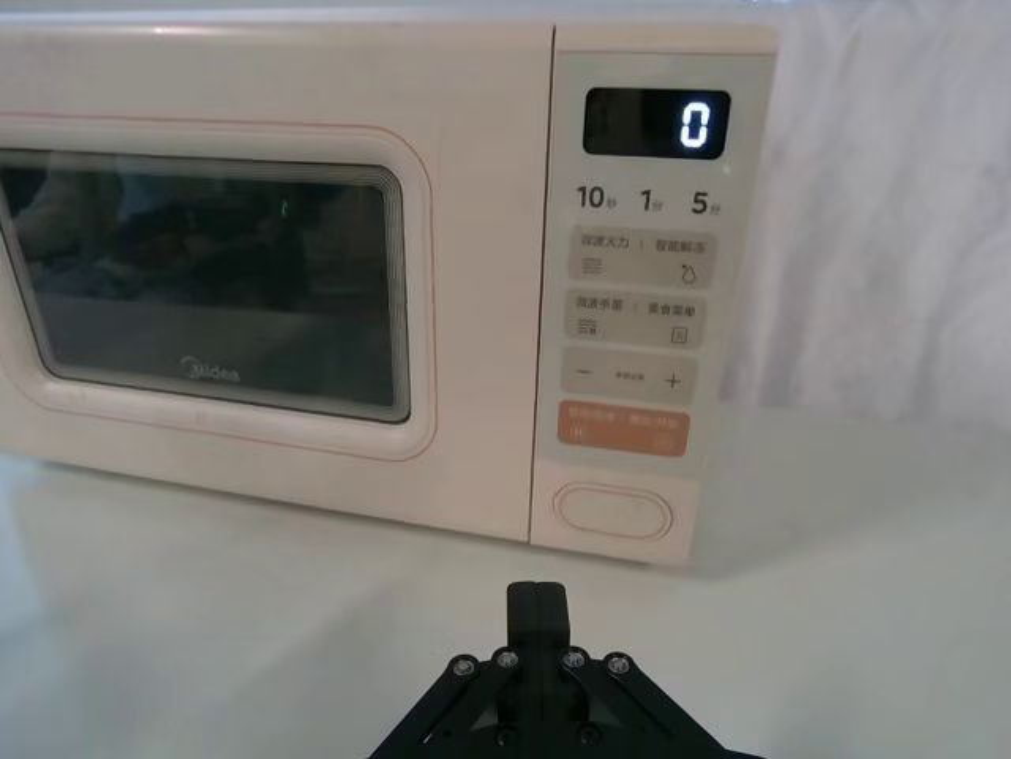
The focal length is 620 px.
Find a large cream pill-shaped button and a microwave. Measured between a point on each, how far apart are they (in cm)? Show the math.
Large cream pill-shaped button: pixel (605, 509), depth ≈ 30.8 cm
Microwave: pixel (384, 264), depth ≈ 28.6 cm
Difference across the image ≈ 15.7 cm
Depth difference = 30.8 - 28.6 = 2.2 cm
Total distance = √(difference across the image² + depth difference²) = √(15.7² + 2.2²) = 15.9 cm
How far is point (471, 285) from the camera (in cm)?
27.6
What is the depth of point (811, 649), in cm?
28.5
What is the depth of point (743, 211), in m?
0.238
